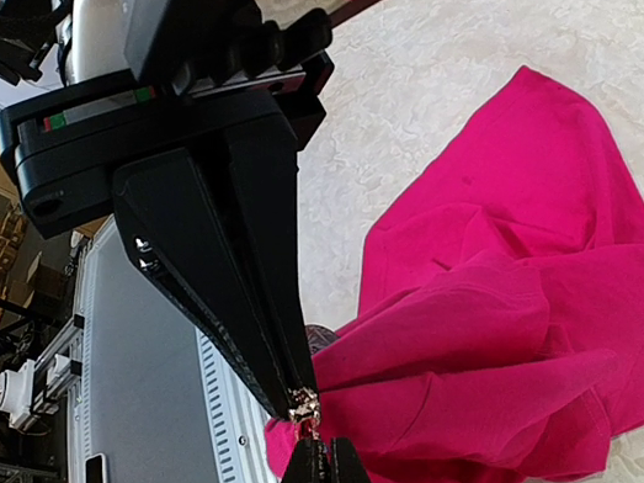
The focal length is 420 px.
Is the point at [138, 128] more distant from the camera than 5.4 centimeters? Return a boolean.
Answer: true
